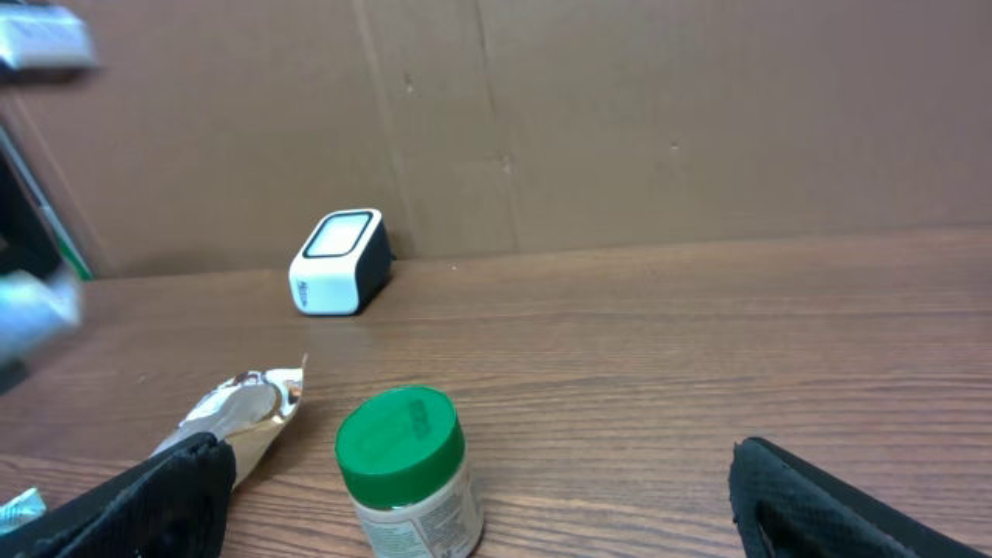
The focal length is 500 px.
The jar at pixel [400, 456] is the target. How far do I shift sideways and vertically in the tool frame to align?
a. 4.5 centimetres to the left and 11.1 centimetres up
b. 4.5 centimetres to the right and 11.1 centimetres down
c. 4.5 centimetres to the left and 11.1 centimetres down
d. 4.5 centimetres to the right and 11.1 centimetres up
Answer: c
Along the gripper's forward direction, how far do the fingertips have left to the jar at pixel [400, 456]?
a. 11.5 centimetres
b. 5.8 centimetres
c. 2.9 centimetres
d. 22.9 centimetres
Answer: a
